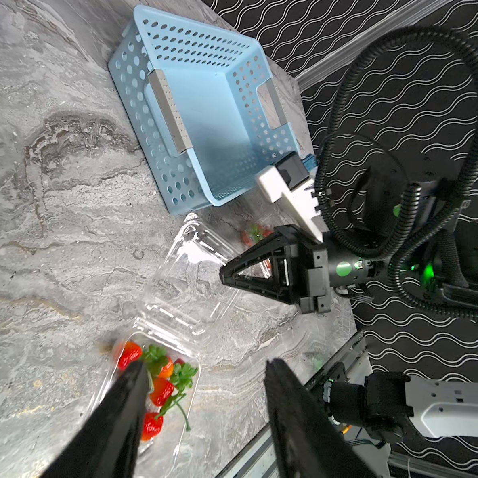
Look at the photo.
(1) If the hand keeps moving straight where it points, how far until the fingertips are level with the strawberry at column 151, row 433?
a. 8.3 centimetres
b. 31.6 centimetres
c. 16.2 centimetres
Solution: a
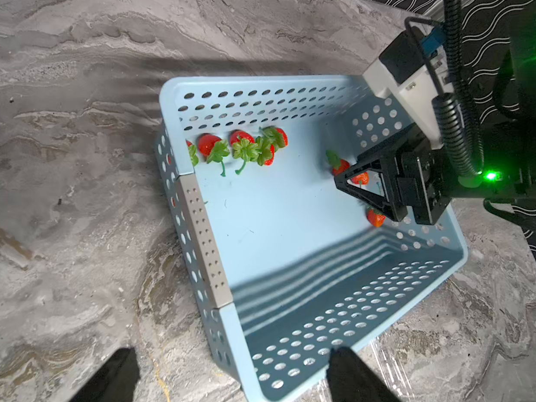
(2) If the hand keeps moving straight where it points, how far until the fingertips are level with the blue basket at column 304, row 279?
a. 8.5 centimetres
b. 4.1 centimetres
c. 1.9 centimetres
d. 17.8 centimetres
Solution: d
